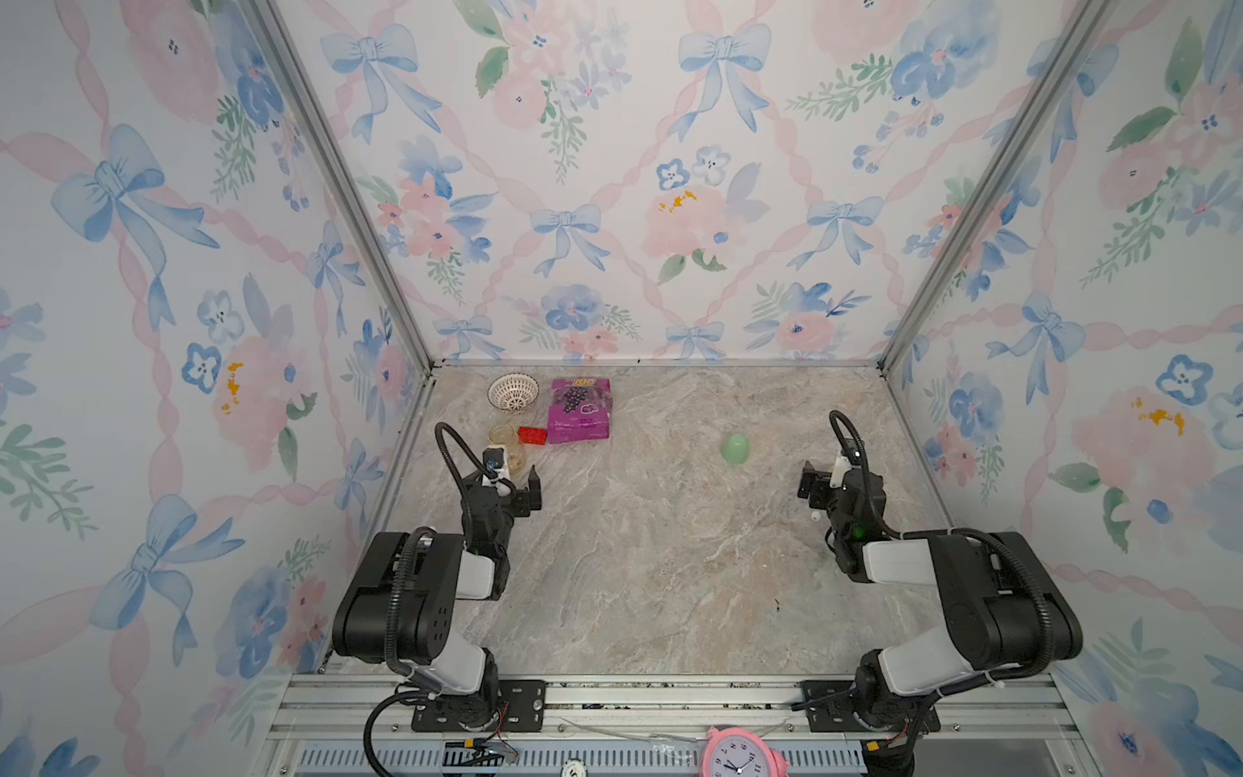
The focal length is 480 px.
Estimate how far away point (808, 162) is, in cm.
90.1
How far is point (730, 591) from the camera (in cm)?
87.8
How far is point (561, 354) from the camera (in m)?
1.253
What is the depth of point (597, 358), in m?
1.271
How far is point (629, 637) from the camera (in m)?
0.828
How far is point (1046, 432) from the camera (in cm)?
79.9
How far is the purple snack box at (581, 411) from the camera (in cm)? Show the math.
Real size: about 14.6 cm
Edges: (548, 411), (614, 411)
Apparent size = 614 - 548 = 66 px
Distance from the camera = focal length * real size / apparent size = 480 * 14.6 / 66 = 106.2 cm
